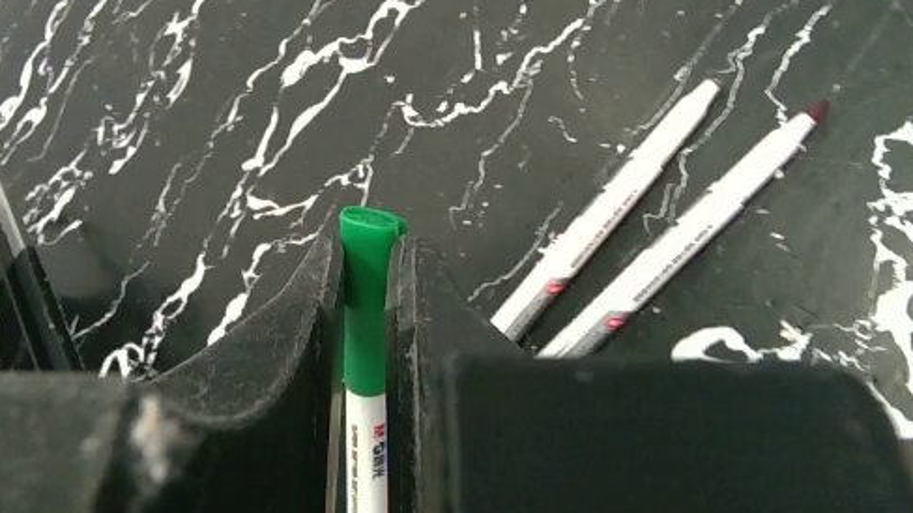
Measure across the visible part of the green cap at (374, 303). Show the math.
Physical span ~ 3.9 cm
Endpoints: (374, 210), (374, 395)
Span in the image = 395 - 210 = 185 px
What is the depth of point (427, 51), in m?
0.295
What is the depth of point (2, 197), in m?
0.468
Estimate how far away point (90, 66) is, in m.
0.455
